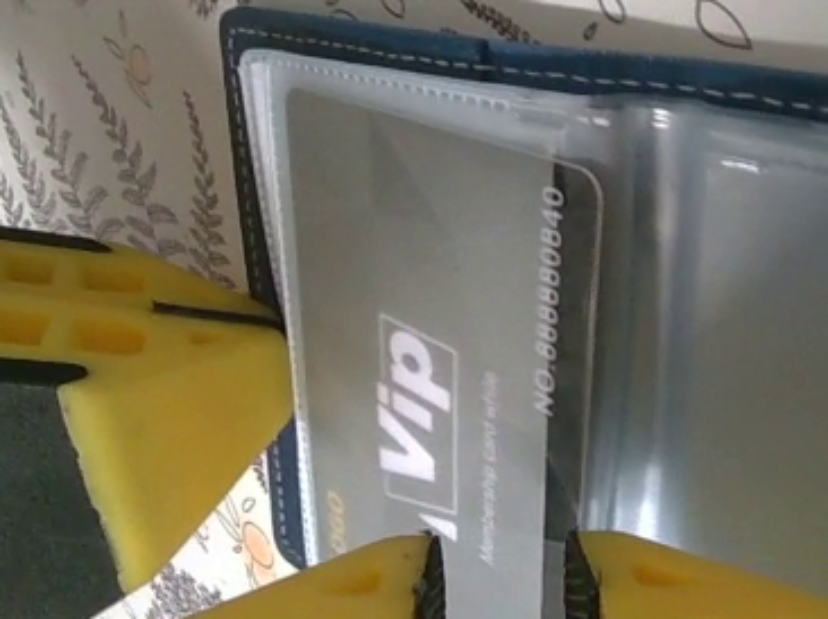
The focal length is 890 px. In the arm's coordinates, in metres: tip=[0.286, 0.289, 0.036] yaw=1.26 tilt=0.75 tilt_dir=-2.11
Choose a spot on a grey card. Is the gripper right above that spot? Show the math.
Grey card: at (446, 249)
Going straight down, the gripper lands at: (586, 514)
Offset right in the image: about -0.020 m
Offset up in the image: about 0.029 m
Image right, in the arm's axes = (cos(yaw), sin(yaw)) = (cos(1.26), sin(1.26)) = (0.306, 0.952)
Image up, in the arm's axes = (-sin(yaw), cos(yaw)) = (-0.952, 0.306)
Move = offset right * image right + offset up * image up = -0.020 * (0.306, 0.952) + 0.029 * (-0.952, 0.306) = (-0.034, -0.010) m
New position = tip + move = (0.286, 0.289) + (-0.034, -0.010) = (0.252, 0.279) m
Length of the move = sqrt((-0.034)^2 + (-0.010)^2) = 0.035 m
Lined up (within 0.02 m)? 0.035 >= 0.02, so no
